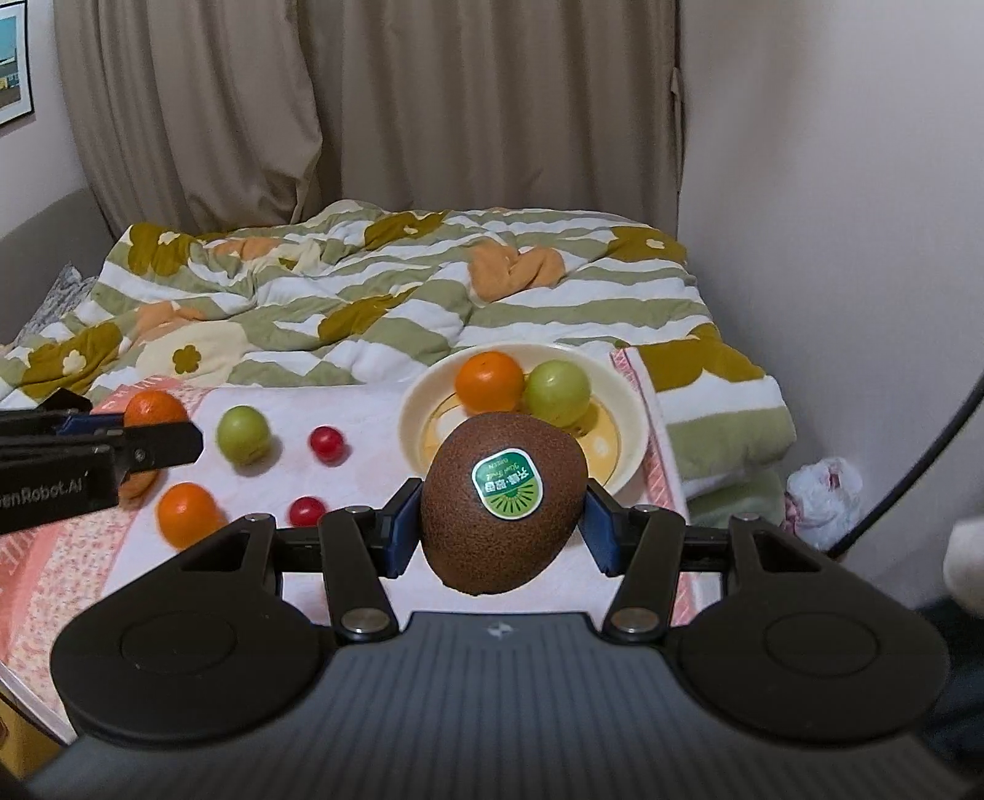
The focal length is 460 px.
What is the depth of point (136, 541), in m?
0.30
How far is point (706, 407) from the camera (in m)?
0.54
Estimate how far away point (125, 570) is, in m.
0.27
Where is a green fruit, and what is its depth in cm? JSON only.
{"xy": [244, 431], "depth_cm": 34.9}
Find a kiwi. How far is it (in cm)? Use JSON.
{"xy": [497, 526], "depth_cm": 11.5}
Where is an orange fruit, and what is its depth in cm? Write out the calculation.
Location: (490, 381)
Opposite edges: (454, 384), (524, 379)
Span in the image = √((524 - 454)² + (384 - 379)²) = 70 px
Real span ≈ 5.9 cm
Distance from the camera = focal length · real span / span in the image = 460 · 5.9 / 70 = 38.8 cm
